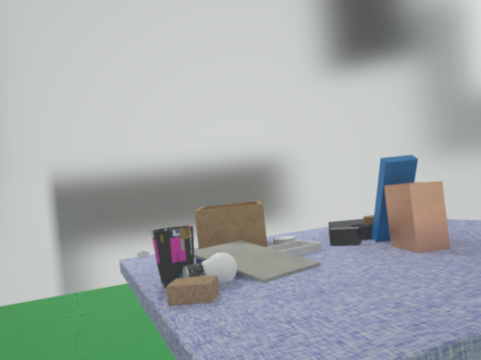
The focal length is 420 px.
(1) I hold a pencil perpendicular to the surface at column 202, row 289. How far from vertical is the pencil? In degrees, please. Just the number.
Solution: 90
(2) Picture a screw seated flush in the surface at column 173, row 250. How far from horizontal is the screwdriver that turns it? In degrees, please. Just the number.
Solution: 4
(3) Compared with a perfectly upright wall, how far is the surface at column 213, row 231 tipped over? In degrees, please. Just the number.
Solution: 0
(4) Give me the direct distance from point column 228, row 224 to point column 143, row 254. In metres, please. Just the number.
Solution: 0.25
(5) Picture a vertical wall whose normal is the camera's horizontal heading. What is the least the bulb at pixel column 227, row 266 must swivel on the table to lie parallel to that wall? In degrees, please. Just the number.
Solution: 24
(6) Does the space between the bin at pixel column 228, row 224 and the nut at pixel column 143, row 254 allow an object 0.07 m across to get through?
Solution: yes
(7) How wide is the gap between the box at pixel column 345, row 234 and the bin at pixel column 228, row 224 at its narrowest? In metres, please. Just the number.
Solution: 0.12
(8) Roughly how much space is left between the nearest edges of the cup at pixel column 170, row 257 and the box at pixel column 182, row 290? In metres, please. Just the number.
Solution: 0.04
